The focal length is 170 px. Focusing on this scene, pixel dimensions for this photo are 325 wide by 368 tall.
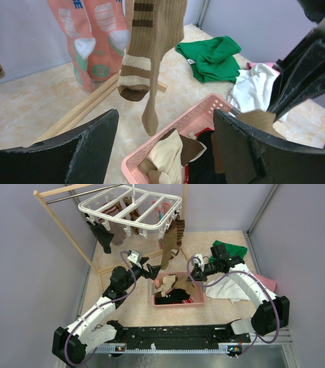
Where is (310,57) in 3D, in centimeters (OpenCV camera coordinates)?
(17.8, -4.2, 20.1)

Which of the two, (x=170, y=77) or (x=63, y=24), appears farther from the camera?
(x=170, y=77)

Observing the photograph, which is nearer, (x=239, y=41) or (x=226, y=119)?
(x=226, y=119)

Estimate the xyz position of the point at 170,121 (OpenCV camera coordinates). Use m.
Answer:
(0.015, 0.081, 0.460)

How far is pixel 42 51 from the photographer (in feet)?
1.61

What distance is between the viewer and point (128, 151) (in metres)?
0.39

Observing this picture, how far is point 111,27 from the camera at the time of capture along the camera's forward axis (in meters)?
0.37

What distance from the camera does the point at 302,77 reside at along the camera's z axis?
21.2 cm

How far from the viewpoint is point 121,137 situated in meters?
0.41

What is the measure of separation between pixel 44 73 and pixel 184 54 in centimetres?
49.1

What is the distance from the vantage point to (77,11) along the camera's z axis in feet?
0.99

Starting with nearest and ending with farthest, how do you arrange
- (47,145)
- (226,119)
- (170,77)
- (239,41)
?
(47,145) < (226,119) < (170,77) < (239,41)

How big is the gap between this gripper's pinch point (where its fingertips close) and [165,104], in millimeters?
346

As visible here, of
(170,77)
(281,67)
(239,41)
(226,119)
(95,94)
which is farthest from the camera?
(239,41)

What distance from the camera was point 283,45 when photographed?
666 mm

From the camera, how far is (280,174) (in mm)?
63

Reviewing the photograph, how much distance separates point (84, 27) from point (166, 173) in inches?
13.27

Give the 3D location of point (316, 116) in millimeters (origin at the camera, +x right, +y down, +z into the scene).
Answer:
(511, 85, 553)

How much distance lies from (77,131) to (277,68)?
0.30 metres

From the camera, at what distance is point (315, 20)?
0.24 meters

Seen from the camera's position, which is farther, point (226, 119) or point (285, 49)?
point (285, 49)

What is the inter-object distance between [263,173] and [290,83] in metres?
0.20

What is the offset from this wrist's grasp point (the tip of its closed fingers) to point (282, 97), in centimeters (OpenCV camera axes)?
(16.3, -1.2, 7.9)

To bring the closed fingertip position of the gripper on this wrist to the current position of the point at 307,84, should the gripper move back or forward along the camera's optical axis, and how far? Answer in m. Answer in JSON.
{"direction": "forward", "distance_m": 0.061}

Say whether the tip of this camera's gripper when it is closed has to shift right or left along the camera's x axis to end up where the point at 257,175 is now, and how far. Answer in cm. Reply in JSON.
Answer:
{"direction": "right", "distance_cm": 4.4}

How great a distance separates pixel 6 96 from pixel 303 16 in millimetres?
970

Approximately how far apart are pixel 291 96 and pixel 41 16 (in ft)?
1.91
